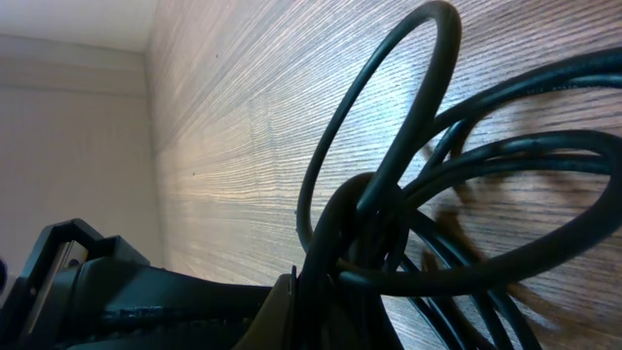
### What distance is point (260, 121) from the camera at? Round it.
11in

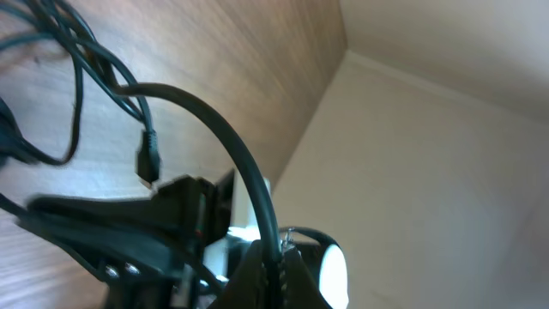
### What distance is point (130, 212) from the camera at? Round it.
7in

